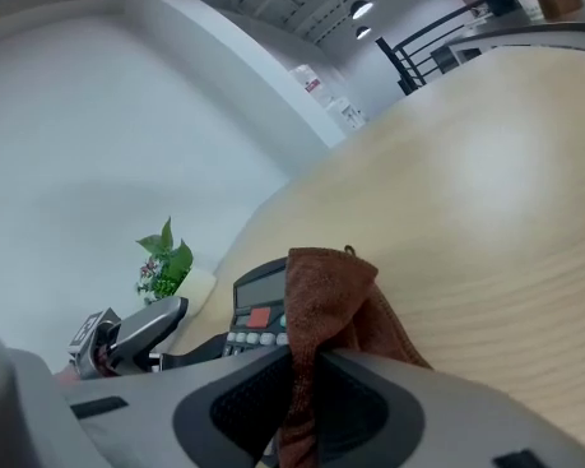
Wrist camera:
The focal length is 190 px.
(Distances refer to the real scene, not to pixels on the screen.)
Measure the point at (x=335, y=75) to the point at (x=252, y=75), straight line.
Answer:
181.5 inches.
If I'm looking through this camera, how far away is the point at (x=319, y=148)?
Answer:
44.0 inches.
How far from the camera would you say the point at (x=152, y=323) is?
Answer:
4.9 inches.
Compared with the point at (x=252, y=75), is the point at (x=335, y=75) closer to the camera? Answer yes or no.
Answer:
No.
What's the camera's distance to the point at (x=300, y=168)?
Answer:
48.2 inches.
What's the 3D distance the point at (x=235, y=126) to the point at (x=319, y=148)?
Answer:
20.0 inches.
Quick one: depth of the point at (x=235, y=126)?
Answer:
39.6 inches.
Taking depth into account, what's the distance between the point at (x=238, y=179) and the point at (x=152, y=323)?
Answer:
33.2 inches.
